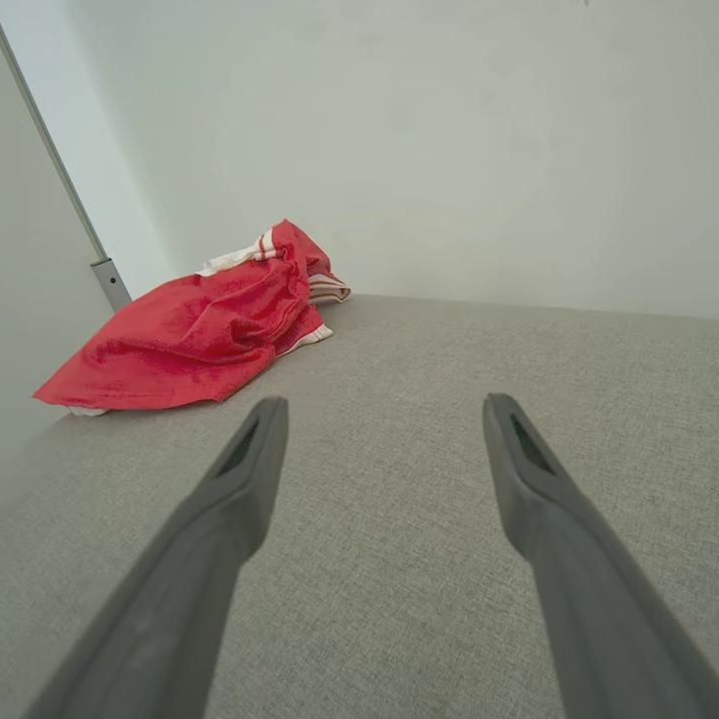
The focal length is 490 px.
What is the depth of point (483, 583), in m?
0.201
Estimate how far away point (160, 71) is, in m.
0.847
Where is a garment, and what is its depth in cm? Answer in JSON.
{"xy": [191, 341], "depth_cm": 39.4}
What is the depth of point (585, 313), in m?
0.398
